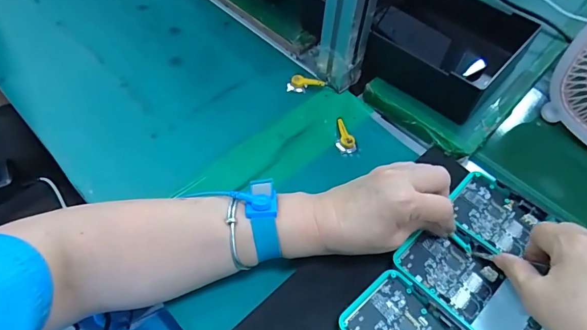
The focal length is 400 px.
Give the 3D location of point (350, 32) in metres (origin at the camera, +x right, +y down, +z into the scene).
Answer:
(0.063, -0.145, 0.438)

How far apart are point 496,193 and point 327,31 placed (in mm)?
255

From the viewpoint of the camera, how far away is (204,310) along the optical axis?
348 mm

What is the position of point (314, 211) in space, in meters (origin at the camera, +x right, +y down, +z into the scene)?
(0.018, 0.040, 0.349)

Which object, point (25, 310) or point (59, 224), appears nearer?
point (25, 310)

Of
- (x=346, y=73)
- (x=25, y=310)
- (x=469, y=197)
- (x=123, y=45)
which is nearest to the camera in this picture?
(x=25, y=310)

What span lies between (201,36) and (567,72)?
46.7 centimetres

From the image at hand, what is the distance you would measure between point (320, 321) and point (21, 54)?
51.7 centimetres

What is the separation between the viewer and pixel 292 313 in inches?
13.55

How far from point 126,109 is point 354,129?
267mm

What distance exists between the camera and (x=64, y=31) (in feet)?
1.81

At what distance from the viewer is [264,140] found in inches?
18.03

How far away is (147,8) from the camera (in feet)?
1.89

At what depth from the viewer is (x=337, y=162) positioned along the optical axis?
0.46 metres

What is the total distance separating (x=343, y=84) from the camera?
50.1 cm

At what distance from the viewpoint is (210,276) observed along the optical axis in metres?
0.34

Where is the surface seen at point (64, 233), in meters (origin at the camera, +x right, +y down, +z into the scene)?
(-0.172, 0.052, 0.303)

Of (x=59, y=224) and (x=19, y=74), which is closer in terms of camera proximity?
(x=59, y=224)

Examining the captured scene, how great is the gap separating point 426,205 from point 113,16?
49.7cm

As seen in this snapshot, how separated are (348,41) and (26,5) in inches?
18.43

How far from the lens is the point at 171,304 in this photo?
0.35m

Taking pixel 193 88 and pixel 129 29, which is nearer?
pixel 193 88

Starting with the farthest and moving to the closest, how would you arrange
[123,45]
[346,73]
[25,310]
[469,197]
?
1. [123,45]
2. [346,73]
3. [469,197]
4. [25,310]
